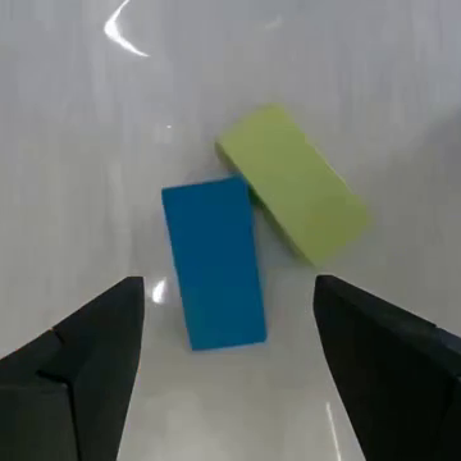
Prompt: How far to go forward till I'm level with the lime green block at (292,182)? Answer in a sentence.
Response: The gripper's remaining advance to be level with the lime green block at (292,182) is 2.1 inches.

Prompt: what's the in-plane offset to the lime green block at (292,182) from the tool tip's line
Answer in a sentence.
Response: Getting the TCP in line with the lime green block at (292,182) takes 0.9 inches right and 0.7 inches up.

Prompt: How far do I need to slide sideways to line up with the blue block at (214,281)? Answer in a sentence.
Response: The left/right gap between the gripper fingers and the blue block at (214,281) measures 0.2 inches left.

Prompt: Approach-axis distance from fingertips to the blue block at (214,281), please. Answer in a sentence.
Response: In the pointing direction, the distance still to close between the jaws and the blue block at (214,281) is 1.4 inches.

